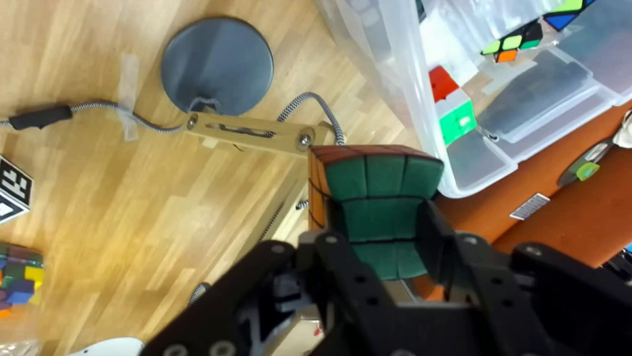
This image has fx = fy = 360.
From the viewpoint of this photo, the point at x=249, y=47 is 468 mm away.
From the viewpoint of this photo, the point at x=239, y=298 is 95 mm away.
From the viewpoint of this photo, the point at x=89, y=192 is 518 mm away.
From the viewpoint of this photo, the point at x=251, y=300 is 96 mm away.
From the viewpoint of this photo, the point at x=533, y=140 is 380 mm away.
